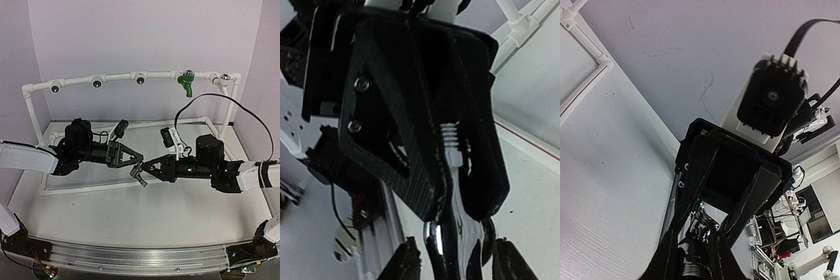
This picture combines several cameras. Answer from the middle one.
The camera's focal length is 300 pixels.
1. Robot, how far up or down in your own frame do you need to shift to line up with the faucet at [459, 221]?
1.5 cm up
